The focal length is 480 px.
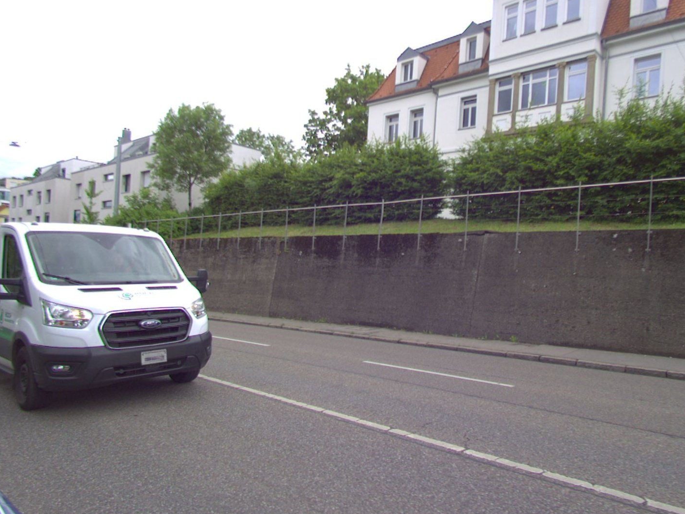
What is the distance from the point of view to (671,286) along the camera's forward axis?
9.39 meters

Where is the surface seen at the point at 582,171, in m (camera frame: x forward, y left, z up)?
(13.03, -6.68, 2.31)

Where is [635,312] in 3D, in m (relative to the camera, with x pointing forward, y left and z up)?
(9.76, -6.19, -1.14)

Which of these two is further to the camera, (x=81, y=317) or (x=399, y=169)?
(x=399, y=169)

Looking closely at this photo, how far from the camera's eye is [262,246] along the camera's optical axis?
19.6 m

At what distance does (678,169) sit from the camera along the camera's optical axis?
11.4 meters

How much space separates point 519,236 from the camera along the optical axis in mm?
11907

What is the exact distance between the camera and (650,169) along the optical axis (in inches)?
487

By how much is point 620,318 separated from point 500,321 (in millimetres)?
2785

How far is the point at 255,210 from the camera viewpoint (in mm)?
25338

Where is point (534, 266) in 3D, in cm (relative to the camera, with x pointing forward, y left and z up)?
(1151, -472, -24)

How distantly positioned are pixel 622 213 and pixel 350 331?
8.26m

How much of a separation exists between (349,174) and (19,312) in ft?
49.7

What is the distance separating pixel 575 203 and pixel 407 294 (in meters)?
5.44

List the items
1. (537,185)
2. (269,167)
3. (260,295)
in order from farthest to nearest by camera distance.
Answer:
(269,167)
(260,295)
(537,185)

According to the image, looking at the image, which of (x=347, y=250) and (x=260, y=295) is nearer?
(x=347, y=250)

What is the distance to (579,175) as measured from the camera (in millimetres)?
13149

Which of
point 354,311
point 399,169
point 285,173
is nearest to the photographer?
point 354,311

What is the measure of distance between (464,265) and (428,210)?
196 inches

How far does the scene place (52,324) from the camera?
235 inches

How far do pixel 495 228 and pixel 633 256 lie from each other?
472 cm

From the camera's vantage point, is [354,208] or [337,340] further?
[354,208]

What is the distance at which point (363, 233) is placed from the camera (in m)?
17.7
